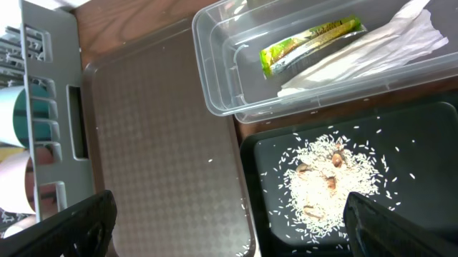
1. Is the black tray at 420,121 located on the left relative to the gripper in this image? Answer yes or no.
no
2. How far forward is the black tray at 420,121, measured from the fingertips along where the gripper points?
About 18.6 centimetres, forward only.
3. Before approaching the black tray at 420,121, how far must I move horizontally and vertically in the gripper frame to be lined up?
Go 23.2 centimetres to the right and 3.7 centimetres down.
